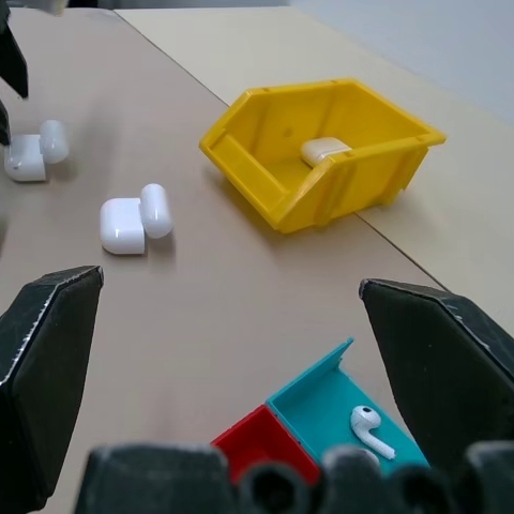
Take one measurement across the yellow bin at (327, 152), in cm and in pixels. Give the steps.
Physical span ≈ 14.9 cm
Opposite edges: (259, 89), (383, 204)
Span in pixels = sqrt((383 - 259)^2 + (204 - 89)^2) = 169 px
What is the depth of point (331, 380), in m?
0.24
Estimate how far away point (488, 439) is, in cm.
6.2
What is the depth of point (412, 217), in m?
0.38
